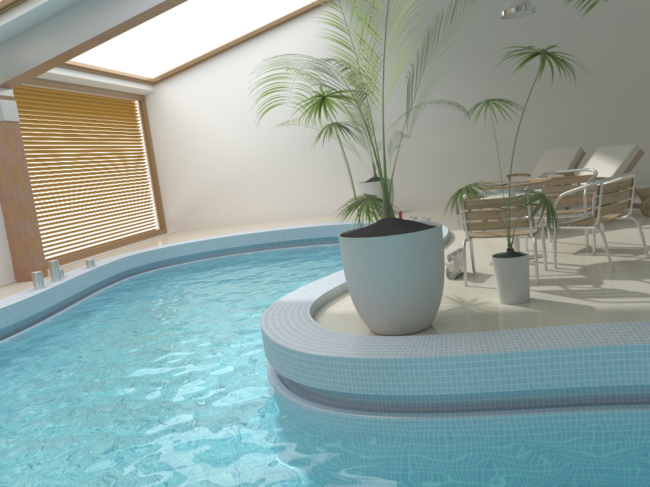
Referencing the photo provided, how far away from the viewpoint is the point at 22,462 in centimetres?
320

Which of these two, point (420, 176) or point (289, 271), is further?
point (420, 176)

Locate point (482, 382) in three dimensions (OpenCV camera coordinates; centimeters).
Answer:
(79, 70, 300)

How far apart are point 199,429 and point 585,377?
2.04m

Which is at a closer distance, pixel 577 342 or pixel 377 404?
pixel 577 342

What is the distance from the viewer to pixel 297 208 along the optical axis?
12488mm

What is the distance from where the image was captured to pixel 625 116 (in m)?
10.9

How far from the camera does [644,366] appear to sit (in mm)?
2838

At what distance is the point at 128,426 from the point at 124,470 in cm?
57

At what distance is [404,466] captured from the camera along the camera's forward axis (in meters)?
2.65

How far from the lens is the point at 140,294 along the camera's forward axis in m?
7.63

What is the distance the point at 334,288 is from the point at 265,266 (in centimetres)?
380

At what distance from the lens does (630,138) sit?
431 inches

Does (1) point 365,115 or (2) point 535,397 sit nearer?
(2) point 535,397

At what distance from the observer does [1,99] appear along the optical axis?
26.2 ft

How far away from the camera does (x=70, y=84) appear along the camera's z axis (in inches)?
406

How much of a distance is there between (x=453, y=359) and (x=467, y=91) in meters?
9.35

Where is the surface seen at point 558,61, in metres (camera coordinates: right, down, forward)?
(1.52, -1.19, 3.88)

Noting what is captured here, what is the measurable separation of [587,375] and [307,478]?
1438 mm

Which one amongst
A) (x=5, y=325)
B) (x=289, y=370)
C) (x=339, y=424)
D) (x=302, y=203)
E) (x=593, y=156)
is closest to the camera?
(x=339, y=424)

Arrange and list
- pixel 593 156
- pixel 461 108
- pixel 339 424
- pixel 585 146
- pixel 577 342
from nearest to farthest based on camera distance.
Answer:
1. pixel 577 342
2. pixel 339 424
3. pixel 593 156
4. pixel 461 108
5. pixel 585 146

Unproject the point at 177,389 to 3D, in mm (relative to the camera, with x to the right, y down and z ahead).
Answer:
(-981, 976, 3997)

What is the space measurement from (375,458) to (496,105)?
2.65 meters
